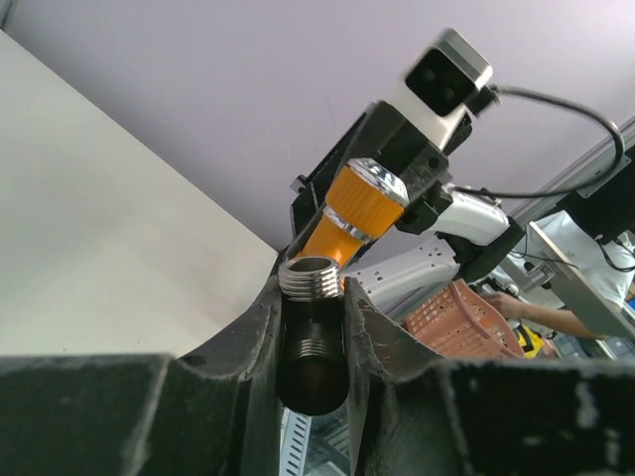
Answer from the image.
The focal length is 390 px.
The spot at pixel (257, 449) has a depth from the camera of 0.07 m.
The spot at pixel (313, 134) has a depth from the camera of 0.78 m.
The spot at pixel (334, 116) has a depth from the camera of 0.76 m.
The spot at pixel (269, 102) has a depth from the camera of 0.76 m.
The spot at pixel (275, 436) has a depth from the camera of 0.10 m.
The spot at pixel (130, 344) has a depth from the camera of 0.46 m.
The spot at pixel (130, 344) and the spot at pixel (313, 134) are 0.51 m apart.
